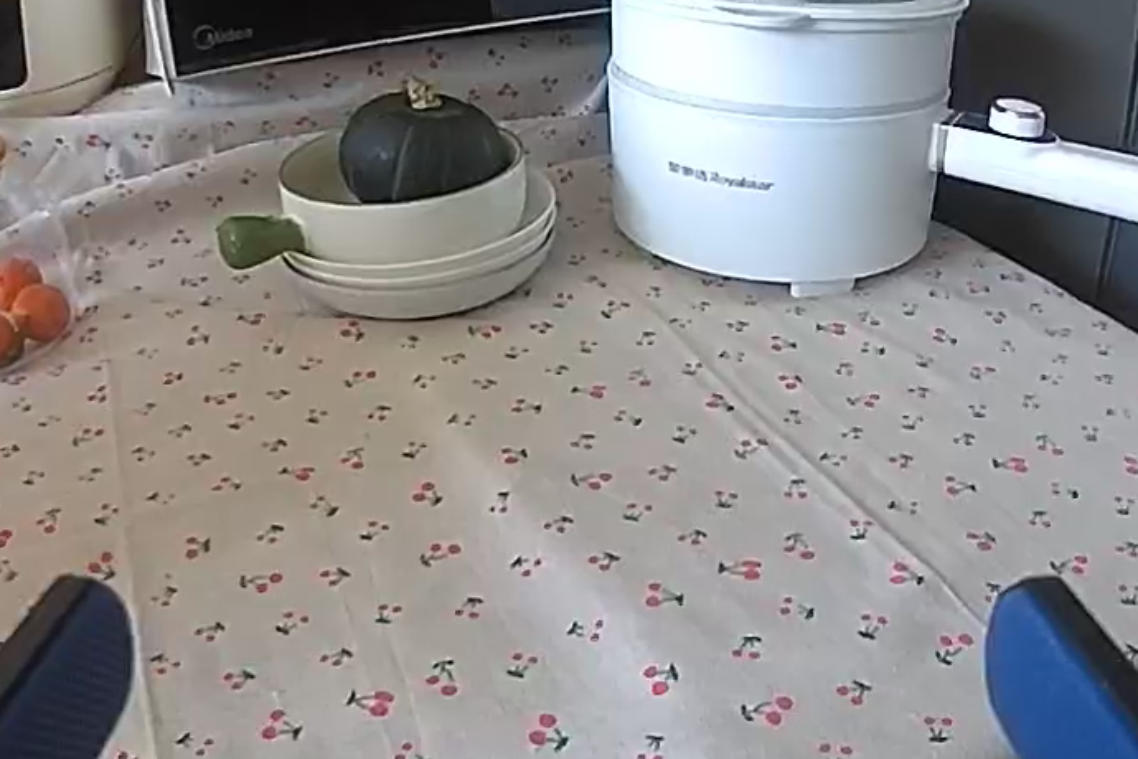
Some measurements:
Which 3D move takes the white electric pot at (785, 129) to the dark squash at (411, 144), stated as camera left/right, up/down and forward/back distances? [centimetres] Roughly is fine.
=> left 20; down 1; forward 2
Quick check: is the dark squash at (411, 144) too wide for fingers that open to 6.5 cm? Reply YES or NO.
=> YES
